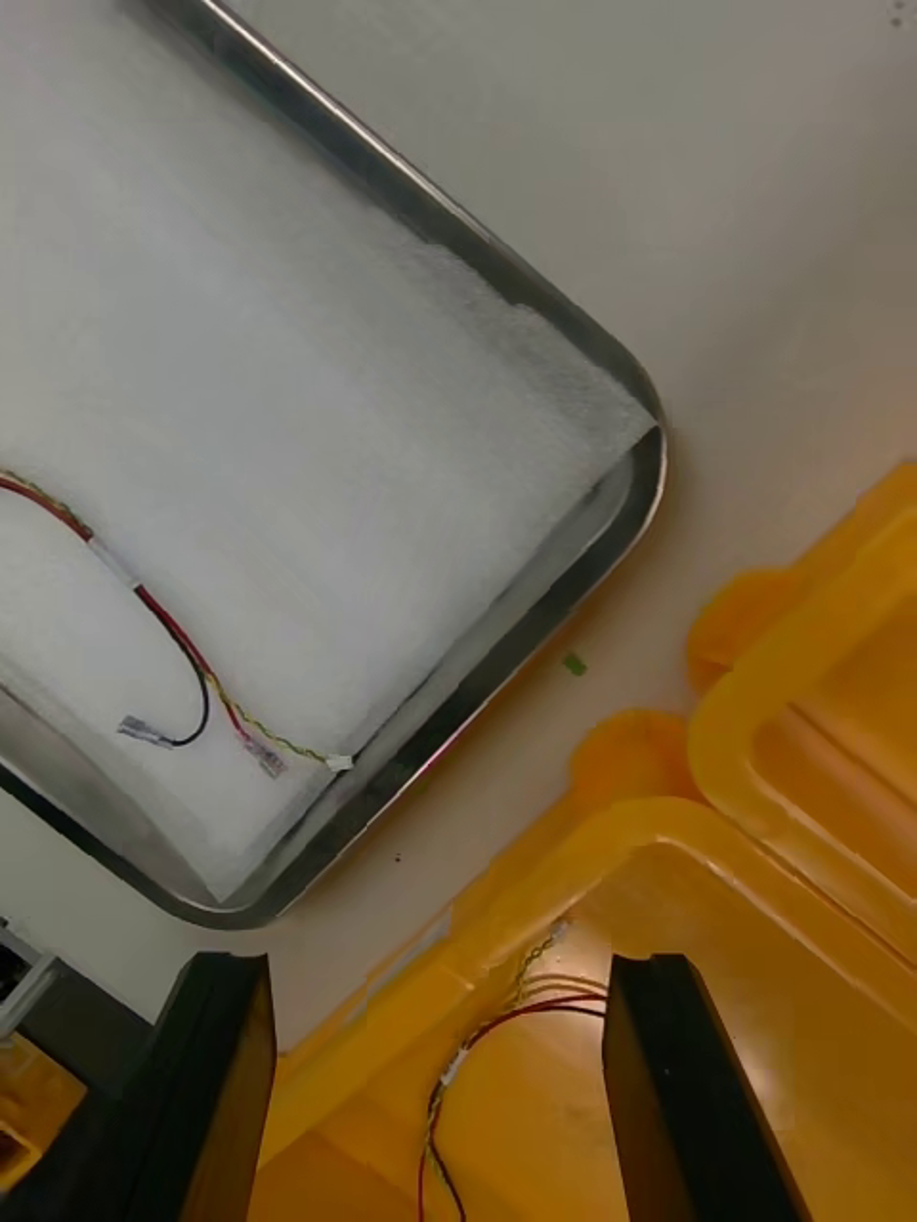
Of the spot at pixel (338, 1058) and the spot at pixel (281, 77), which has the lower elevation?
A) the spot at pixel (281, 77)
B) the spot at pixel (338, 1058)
A) the spot at pixel (281, 77)
